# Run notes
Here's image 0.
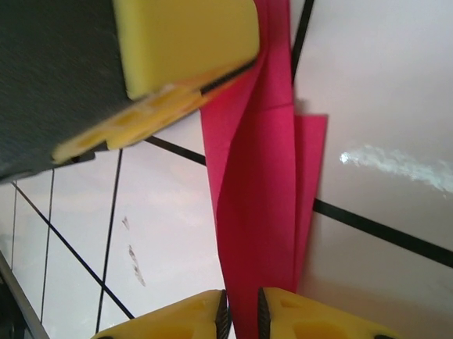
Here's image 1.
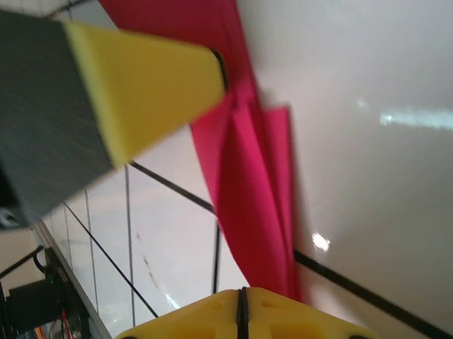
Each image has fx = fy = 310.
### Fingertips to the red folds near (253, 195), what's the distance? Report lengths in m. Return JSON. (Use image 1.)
{"value_m": 0.038}

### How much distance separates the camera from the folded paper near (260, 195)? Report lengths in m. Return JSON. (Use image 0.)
{"value_m": 0.101}

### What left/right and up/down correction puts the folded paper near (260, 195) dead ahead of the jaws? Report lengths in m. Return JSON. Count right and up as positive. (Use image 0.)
{"right_m": 0.006, "up_m": 0.026}

